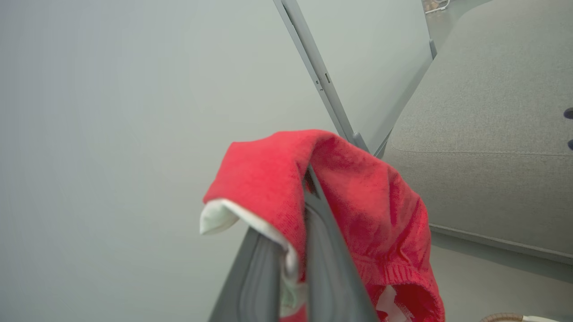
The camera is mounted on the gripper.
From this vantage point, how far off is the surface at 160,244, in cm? 45.2 cm from the camera.
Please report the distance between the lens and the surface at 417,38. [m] Approximately 1.178 m.
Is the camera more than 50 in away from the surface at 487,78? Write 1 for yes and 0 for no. 0
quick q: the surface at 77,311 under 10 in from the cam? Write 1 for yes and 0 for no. 0
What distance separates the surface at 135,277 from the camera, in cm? Close to 42.4 cm.
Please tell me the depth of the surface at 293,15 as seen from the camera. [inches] The camera is 25.7 in from the surface at 293,15.
